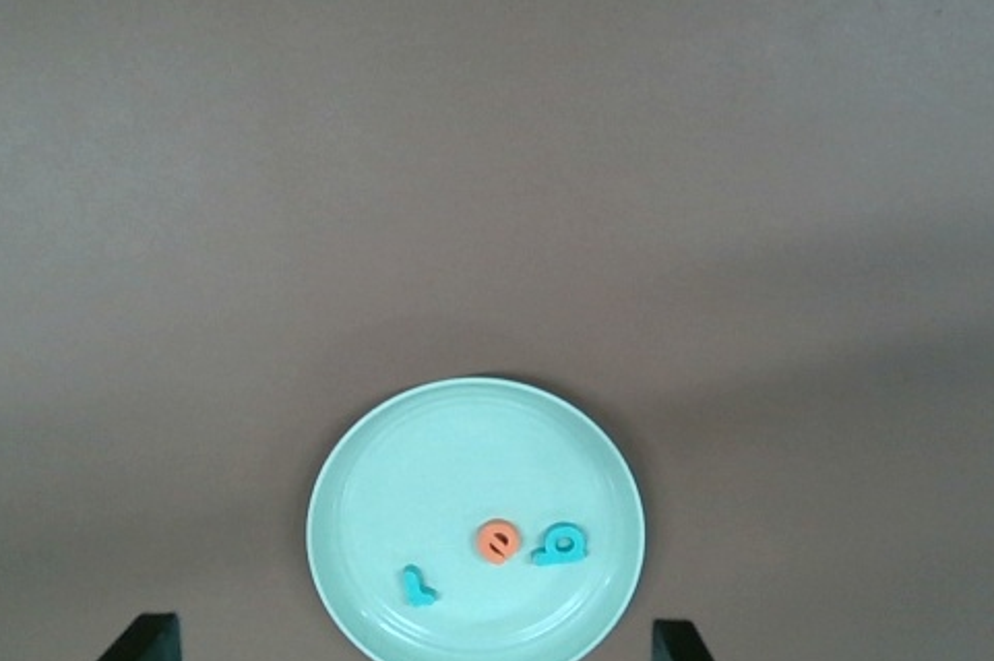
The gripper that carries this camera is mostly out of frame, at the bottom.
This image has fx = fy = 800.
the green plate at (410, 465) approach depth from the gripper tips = 0.311 meters.
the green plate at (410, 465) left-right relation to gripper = Left.
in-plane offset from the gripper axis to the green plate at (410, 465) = 0.026 meters to the left; 0.048 meters down.
